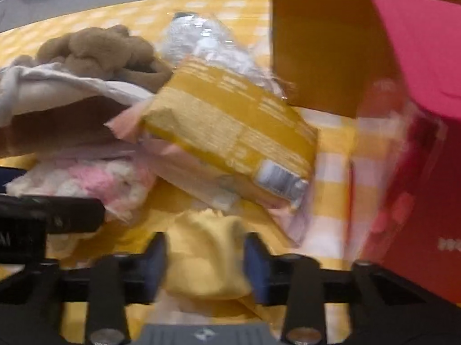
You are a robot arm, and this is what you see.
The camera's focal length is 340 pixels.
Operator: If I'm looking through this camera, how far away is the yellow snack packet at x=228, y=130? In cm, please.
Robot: Roughly 18.2 centimetres.
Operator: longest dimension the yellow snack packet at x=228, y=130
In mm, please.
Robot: Roughly 100 millimetres.
